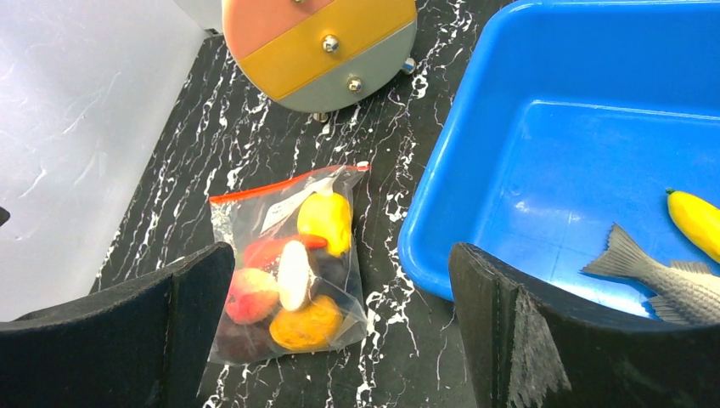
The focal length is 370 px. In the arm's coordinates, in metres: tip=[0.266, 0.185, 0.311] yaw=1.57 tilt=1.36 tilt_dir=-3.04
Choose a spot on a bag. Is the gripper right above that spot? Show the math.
Bag: at (293, 312)
Where the gripper would land: (469, 332)
Gap right in the picture ≈ -0.168 m
Gap up in the picture ≈ 0.023 m
Picture right, in the arm's axes = (cos(yaw), sin(yaw)) = (cos(1.57), sin(1.57)) = (0.001, 1.000)
Picture up, in the arm's axes = (-sin(yaw), cos(yaw)) = (-1.000, 0.001)
Move = gap right × picture right + gap up × picture up = -0.168 × (0.001, 1.000) + 0.023 × (-1.000, 0.001) = (-0.023, -0.168) m
Goal = tip + move = (0.266, 0.185) + (-0.023, -0.168) = (0.243, 0.017) m
Distance to move = √((-0.023)² + (-0.168)²) = 0.170 m
Lined up (within 0.02 m)? 0.170 ≥ 0.02, so no
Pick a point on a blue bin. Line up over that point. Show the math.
Blue bin: at (581, 129)
Where the gripper would land: (469, 332)
Gap right in the picture ≈ 0.156 m
Gap up in the picture ≈ 0.207 m
Picture right, in the arm's axes = (cos(yaw), sin(yaw)) = (cos(1.57), sin(1.57)) = (0.001, 1.000)
Picture up, in the arm's axes = (-sin(yaw), cos(yaw)) = (-1.000, 0.001)
Move = gap right × picture right + gap up × picture up = 0.156 × (0.001, 1.000) + 0.207 × (-1.000, 0.001) = (-0.207, 0.156) m
Goal = tip + move = (0.266, 0.185) + (-0.207, 0.156) = (0.059, 0.341) m
Distance to move = √((-0.207)² + 0.156²) = 0.259 m
Already lined up (within 0.02 m)? 0.259 ≥ 0.02, so no
